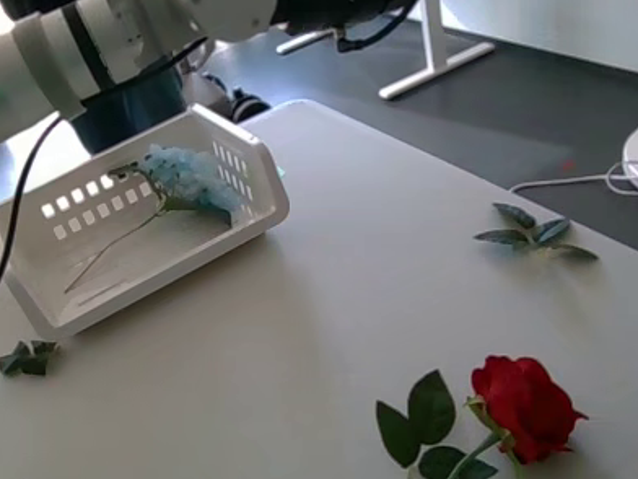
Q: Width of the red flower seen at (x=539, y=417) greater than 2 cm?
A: yes
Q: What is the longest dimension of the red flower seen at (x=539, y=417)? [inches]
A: 3.4 in
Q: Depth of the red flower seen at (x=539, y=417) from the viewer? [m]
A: 0.482 m
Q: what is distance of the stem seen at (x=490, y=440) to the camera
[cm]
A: 50.9 cm
